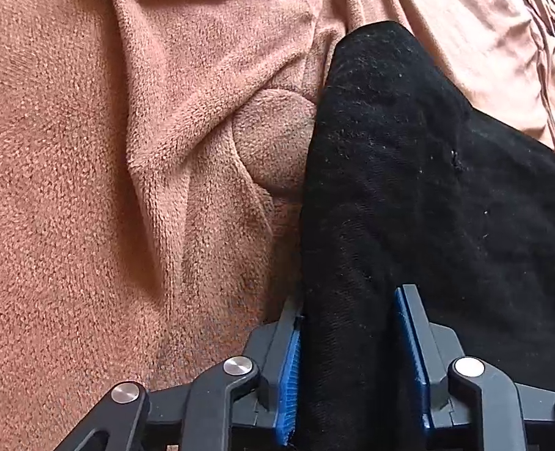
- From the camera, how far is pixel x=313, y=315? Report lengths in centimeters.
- Maybe 10.7 cm.
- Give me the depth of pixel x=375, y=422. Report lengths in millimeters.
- Approximately 102 mm.
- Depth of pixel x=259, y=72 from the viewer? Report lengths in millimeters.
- The camera is 145 mm from pixel x=259, y=72.
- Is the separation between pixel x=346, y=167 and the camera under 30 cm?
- Yes.
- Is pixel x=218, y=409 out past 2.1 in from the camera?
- Yes.
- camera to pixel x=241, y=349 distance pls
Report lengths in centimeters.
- It's about 12.4 cm away.
